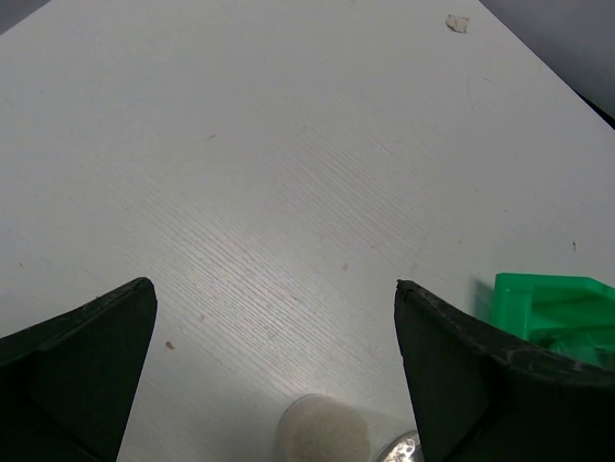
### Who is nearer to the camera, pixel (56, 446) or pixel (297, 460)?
pixel (56, 446)

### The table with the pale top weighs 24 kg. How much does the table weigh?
24 kg

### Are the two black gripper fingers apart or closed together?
The two black fingers are apart.

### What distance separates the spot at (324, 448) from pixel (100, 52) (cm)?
35.0

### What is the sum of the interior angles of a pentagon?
The interior angles of a pentagon add up to 540 degrees.

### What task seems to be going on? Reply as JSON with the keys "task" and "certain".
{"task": "possibly picking up or moving items on a table", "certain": false}

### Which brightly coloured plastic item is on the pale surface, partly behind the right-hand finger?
A green plastic item is on the pale surface, partly behind the right-hand finger.

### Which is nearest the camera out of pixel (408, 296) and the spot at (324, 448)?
pixel (408, 296)

